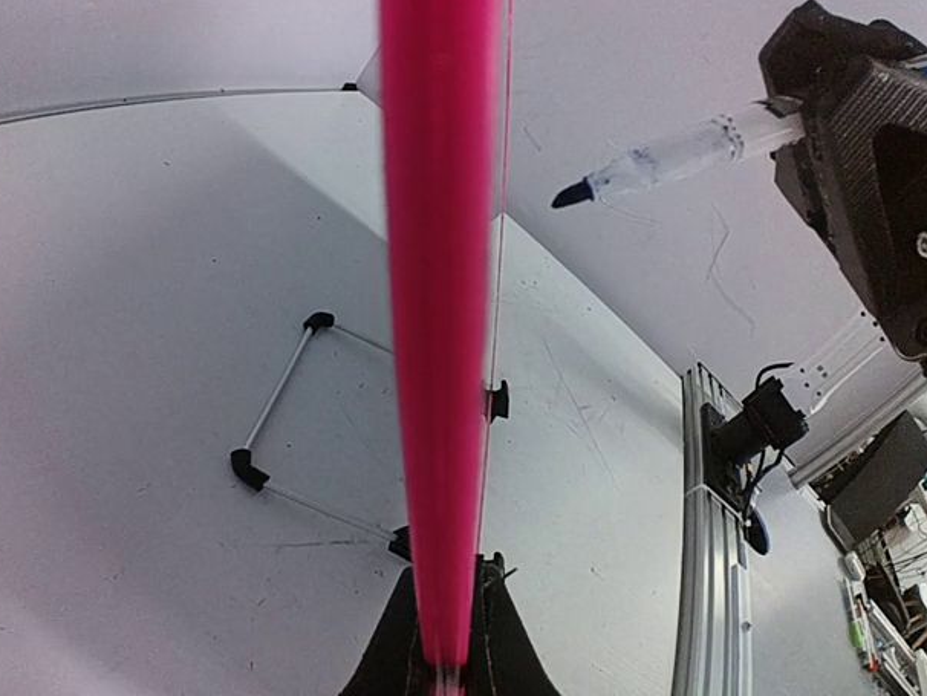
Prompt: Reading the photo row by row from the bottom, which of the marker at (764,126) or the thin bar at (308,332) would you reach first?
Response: The thin bar

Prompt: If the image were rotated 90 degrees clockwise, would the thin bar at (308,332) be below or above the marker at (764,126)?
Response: Above

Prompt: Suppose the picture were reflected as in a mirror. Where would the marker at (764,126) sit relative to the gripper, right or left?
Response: Left

